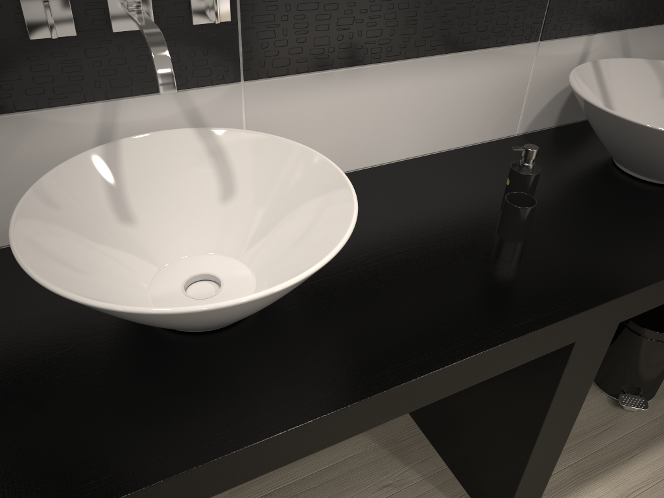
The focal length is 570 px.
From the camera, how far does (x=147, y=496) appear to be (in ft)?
2.56

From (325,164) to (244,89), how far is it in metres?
0.30

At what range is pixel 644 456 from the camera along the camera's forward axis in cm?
181

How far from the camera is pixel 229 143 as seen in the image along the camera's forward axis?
1189 millimetres

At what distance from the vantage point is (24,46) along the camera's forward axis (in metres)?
1.01

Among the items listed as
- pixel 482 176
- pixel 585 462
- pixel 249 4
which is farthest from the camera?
pixel 585 462

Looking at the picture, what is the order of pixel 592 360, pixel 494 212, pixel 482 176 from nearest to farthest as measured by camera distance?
pixel 592 360 < pixel 494 212 < pixel 482 176

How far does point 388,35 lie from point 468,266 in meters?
0.57

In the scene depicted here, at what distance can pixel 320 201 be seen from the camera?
107 cm

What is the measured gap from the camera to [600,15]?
5.36 ft

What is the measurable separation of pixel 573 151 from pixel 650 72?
34cm

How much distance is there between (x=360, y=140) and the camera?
1.47m

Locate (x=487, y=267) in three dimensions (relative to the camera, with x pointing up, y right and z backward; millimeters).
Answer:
(-78, 323, -1194)

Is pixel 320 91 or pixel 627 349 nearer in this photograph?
pixel 320 91

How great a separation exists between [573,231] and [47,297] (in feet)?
3.67

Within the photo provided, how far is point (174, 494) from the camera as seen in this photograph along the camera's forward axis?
0.80 meters

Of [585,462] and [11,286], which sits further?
[585,462]

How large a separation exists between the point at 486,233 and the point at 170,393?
76 cm

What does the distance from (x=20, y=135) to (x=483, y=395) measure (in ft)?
4.02

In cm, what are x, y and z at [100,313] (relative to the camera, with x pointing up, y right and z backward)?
(-15, -42, -104)

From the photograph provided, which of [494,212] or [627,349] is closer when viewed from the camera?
[494,212]

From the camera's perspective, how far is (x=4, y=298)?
106 centimetres

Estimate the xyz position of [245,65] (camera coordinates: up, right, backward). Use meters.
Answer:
(0.35, -0.18, -1.22)
